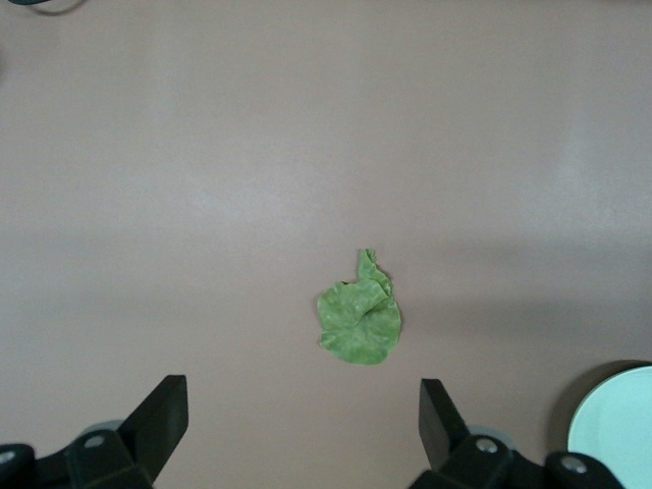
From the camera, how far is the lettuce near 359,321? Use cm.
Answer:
It's about 49.2 centimetres away.
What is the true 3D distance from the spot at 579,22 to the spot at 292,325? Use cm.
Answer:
Around 49.4 centimetres, point to point.
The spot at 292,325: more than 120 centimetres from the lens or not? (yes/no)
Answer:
No
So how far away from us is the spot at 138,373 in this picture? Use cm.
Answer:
Roughly 54.0 centimetres from the viewpoint.
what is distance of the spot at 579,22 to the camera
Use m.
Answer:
Roughly 0.450 metres from the viewpoint.
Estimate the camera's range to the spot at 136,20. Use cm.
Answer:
About 50.8 centimetres from the camera.
